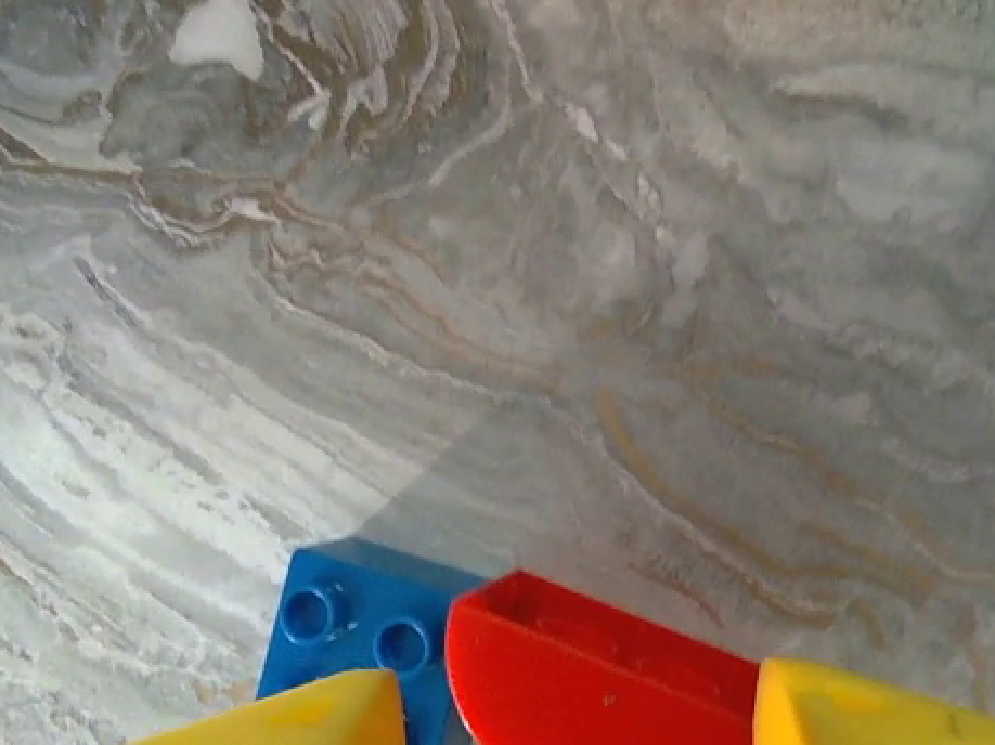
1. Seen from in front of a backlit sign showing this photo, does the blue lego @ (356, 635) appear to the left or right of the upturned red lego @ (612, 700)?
left
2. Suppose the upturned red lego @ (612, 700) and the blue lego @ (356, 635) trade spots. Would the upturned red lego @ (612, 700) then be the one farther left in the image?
yes
